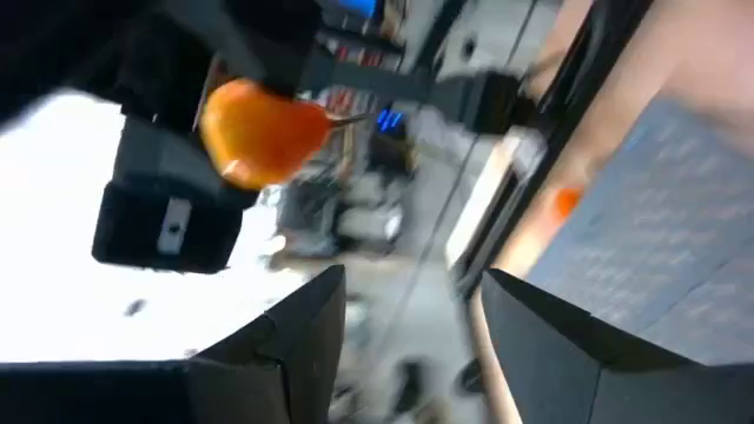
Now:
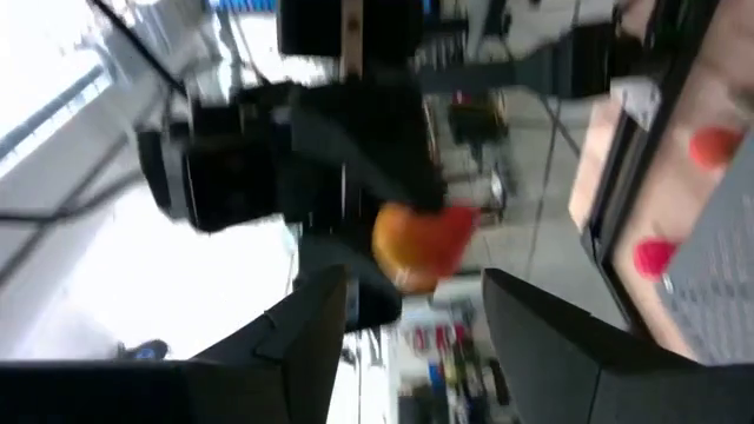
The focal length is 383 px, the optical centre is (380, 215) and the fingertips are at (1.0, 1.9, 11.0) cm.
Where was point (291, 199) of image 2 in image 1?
[136, 83]
